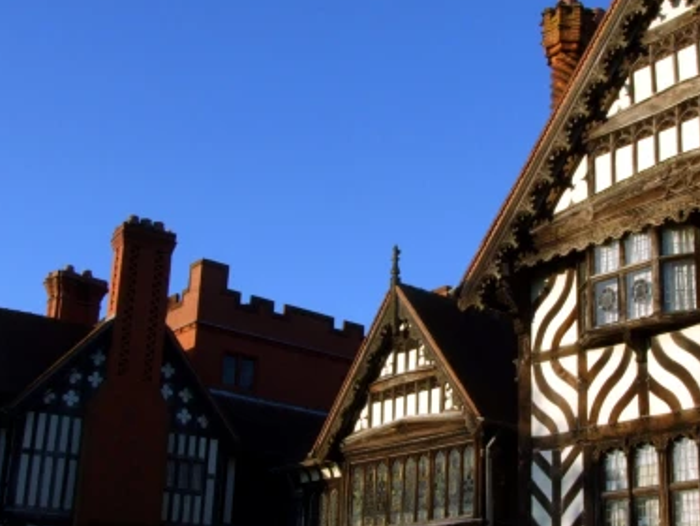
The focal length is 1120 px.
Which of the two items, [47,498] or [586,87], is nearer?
[586,87]

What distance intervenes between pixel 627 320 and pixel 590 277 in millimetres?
1333

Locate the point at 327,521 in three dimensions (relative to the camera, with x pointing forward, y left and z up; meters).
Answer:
(29.61, 0.60, -6.87)

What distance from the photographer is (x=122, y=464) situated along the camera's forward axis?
113 ft

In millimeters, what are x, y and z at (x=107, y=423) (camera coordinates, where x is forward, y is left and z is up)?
(34631, 7368, -4917)

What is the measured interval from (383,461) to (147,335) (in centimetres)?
1240

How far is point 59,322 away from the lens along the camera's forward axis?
3907 centimetres

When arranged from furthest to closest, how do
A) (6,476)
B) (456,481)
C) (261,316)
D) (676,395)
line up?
(261,316), (6,476), (456,481), (676,395)

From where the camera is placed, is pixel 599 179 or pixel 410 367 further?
pixel 410 367

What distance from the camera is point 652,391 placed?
16966mm

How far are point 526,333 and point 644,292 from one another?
2.88m

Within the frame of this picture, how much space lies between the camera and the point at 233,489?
36.9 metres

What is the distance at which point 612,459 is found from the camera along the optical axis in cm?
1734

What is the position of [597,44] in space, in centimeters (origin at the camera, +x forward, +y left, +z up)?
(1887, -416, 366)

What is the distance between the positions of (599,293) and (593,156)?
246 centimetres

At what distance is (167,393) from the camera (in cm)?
3626

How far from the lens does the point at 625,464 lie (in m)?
17.1

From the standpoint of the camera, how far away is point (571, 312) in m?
18.9

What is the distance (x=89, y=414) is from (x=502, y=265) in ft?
62.1

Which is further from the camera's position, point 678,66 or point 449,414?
point 449,414

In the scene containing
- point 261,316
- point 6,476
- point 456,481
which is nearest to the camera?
point 456,481

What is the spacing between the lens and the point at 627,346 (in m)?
17.5

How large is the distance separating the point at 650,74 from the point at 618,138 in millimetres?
1147
